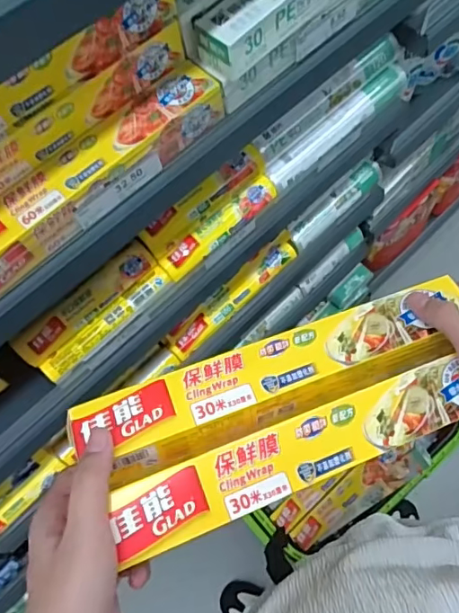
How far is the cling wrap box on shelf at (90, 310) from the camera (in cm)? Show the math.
Opposite edges: (29, 365), (156, 261)
Actual span ≈ 21.7 cm
Apparent span = √((156 − 29)² + (365 − 261)²) = 164 px
Focal length ≈ 520 px
Depth = focal length × actual span / apparent span = 520 × 21.7 / 164 = 68.8 cm
